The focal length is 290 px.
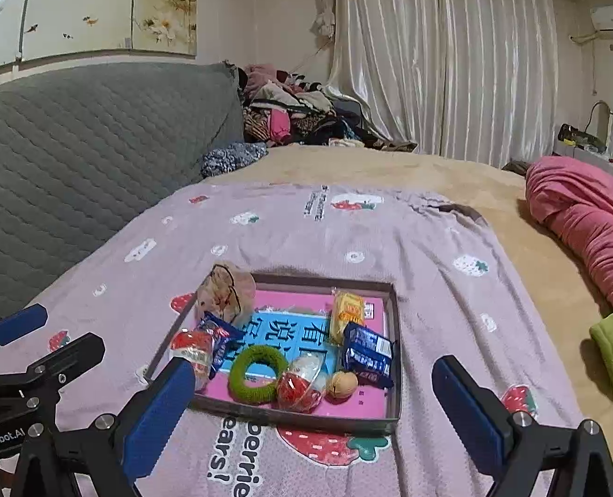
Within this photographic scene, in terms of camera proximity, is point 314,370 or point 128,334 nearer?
point 314,370

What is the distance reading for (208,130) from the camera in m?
1.273

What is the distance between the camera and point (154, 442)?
6.5 cm

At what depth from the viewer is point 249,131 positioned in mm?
1647

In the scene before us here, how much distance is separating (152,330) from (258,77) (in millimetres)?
1853

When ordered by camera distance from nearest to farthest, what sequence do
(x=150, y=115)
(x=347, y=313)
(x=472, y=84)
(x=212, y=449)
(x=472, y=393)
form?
(x=472, y=393)
(x=212, y=449)
(x=347, y=313)
(x=150, y=115)
(x=472, y=84)

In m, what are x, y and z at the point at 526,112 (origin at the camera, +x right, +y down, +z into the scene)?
(2.064, -1.380, 1.925)

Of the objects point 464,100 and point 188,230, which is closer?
point 188,230

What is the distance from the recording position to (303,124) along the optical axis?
69.41 inches

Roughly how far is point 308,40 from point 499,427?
2852mm

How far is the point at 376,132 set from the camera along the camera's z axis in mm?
2333

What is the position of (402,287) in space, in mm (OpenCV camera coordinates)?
(154, 62, 442)

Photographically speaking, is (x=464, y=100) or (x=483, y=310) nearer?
(x=483, y=310)

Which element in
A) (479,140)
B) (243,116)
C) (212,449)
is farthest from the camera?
(479,140)

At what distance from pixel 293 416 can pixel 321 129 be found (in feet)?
5.922

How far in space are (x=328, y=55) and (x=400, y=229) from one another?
2.326m

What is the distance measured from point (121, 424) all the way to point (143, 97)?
46.27 inches

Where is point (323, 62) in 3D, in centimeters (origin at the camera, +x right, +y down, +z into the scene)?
(14.0, -170.1, 221.3)

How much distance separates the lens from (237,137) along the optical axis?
1583 mm

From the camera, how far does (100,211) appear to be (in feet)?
2.321

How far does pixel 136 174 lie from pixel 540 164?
4.340 feet

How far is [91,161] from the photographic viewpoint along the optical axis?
663mm

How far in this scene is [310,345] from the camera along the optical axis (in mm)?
367
